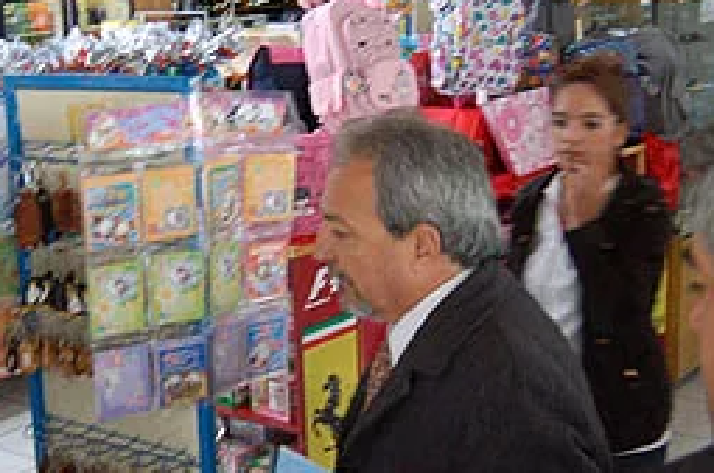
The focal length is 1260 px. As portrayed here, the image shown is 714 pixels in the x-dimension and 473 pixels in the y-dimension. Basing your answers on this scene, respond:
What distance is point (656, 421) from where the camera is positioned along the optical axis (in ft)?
10.9

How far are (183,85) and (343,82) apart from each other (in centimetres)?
224

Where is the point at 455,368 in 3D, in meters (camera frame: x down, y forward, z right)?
(0.19, 1.85, 0.14)

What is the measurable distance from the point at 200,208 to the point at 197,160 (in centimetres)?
9

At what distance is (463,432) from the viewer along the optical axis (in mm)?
1817

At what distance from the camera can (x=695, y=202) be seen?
3.85 ft

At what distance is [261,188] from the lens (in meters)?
2.59

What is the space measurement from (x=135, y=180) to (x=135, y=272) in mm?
178

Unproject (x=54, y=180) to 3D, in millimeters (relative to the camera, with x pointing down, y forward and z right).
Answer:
(-114, 2515, -612)

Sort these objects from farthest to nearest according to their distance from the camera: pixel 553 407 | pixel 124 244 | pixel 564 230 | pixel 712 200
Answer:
pixel 564 230
pixel 124 244
pixel 553 407
pixel 712 200

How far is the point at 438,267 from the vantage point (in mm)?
1981

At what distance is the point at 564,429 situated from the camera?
1790mm

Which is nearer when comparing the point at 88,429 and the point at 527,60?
the point at 88,429

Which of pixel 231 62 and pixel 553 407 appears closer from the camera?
pixel 553 407

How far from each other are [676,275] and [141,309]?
4.27 metres

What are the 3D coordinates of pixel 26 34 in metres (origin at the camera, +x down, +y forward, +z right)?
(-1.26, 7.77, -2.06)

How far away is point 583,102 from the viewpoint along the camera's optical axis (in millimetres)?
3487

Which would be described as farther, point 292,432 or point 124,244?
point 292,432

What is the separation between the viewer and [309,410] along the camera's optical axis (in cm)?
433

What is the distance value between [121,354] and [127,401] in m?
0.10

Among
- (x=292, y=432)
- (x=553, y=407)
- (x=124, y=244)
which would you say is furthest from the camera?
(x=292, y=432)

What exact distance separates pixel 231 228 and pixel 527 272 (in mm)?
1152

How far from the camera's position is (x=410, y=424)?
1891mm
